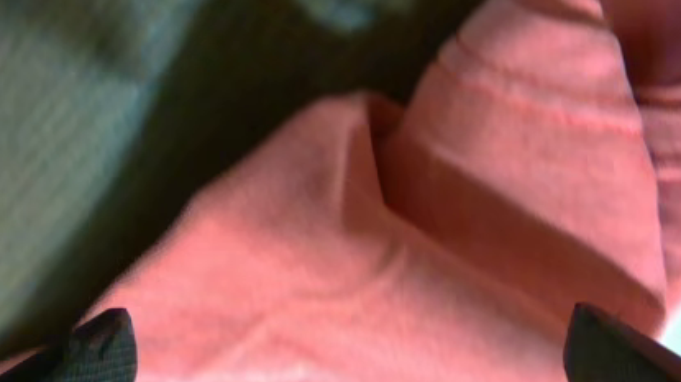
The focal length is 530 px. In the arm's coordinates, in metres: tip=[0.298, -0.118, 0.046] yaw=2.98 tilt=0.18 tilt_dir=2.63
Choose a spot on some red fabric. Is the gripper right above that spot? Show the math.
Red fabric: pixel (353, 294)
Spot straight below the gripper: (335, 304)
Offset right in the picture ≈ 0.004 m
Offset up in the picture ≈ 0.003 m
Picture right, in the arm's axes = (cos(yaw), sin(yaw)) = (cos(2.98), sin(2.98)) = (-0.987, 0.161)
Picture up, in the arm's axes = (-sin(yaw), cos(yaw)) = (-0.161, -0.987)
Move = offset right × picture right + offset up × picture up = 0.004 × (-0.987, 0.161) + 0.003 × (-0.161, -0.987) = (-0.004, -0.002) m
Target = tip + move = (0.298, -0.118) + (-0.004, -0.002) = (0.294, -0.120) m
Distance to move = √((-0.004)² + (-0.002)²) = 0.004 m
Lined up (within 0.02 m)? 0.004 < 0.02, so yes
